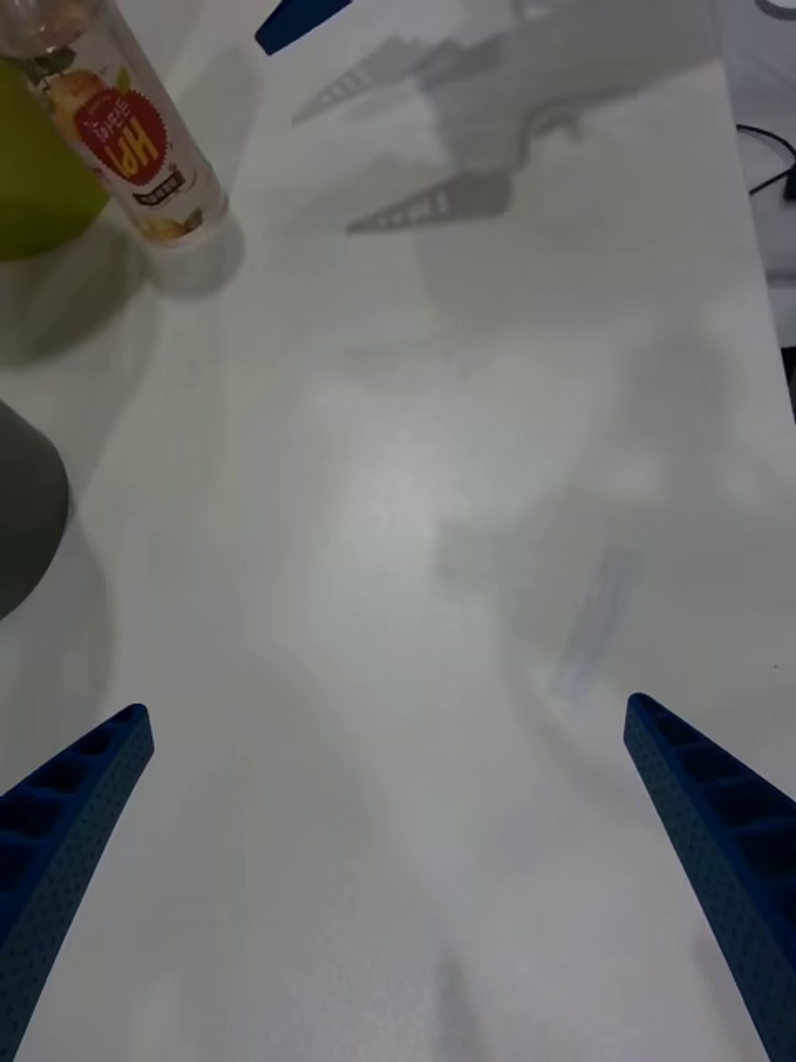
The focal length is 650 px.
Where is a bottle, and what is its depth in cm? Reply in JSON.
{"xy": [90, 72], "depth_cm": 33.4}
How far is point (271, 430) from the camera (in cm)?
39.8
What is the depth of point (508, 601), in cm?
33.6
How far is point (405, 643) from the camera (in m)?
0.34
